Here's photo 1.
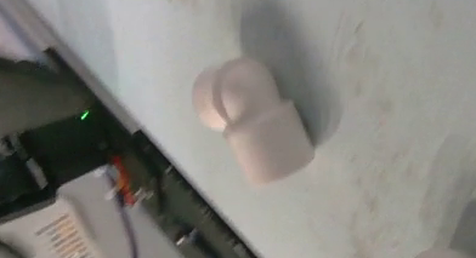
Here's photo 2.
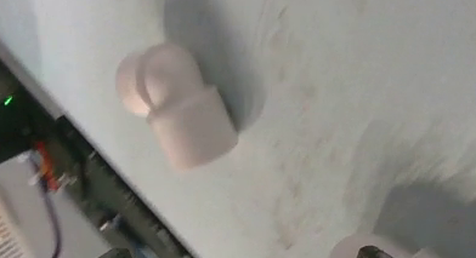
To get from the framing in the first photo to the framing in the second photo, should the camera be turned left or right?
right
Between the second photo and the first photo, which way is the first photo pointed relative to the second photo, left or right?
left
